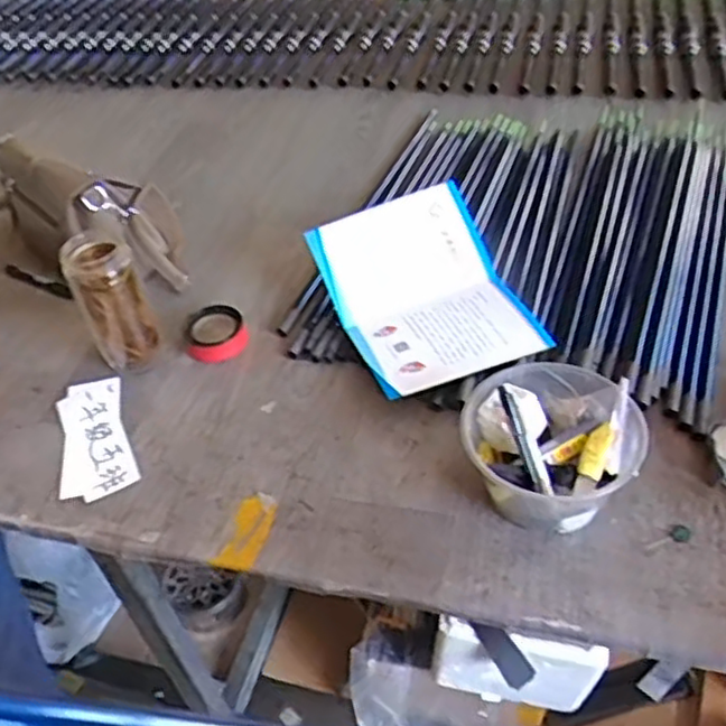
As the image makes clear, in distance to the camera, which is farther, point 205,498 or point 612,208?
point 612,208

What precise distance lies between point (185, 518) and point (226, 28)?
1357 millimetres

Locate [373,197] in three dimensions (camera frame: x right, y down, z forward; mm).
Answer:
(19, -287, 1330)

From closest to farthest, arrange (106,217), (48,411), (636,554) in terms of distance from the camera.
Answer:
(636,554)
(48,411)
(106,217)

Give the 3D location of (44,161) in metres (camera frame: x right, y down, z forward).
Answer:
(-0.437, -0.276, 1.049)

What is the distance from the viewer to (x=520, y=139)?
1.375 m

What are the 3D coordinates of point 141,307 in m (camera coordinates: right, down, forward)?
(-0.268, -0.067, 0.926)

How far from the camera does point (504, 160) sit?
4.430 feet

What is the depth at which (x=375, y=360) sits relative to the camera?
0.889 meters

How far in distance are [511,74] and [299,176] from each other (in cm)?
54.4

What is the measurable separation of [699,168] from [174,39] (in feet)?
3.857

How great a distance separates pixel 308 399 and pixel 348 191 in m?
0.534

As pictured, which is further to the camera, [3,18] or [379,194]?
[3,18]

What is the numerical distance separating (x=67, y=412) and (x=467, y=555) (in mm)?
503

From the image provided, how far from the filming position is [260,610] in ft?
4.477

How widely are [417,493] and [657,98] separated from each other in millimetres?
1063

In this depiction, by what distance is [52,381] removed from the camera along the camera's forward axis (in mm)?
968

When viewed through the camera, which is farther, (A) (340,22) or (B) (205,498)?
(A) (340,22)

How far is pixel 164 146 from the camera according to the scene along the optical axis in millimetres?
1373

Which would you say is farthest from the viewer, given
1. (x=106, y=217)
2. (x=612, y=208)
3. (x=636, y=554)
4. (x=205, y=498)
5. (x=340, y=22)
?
(x=340, y=22)

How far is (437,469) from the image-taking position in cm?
81.6

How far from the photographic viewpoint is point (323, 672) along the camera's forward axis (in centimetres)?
132.2

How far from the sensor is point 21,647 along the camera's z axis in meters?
0.870
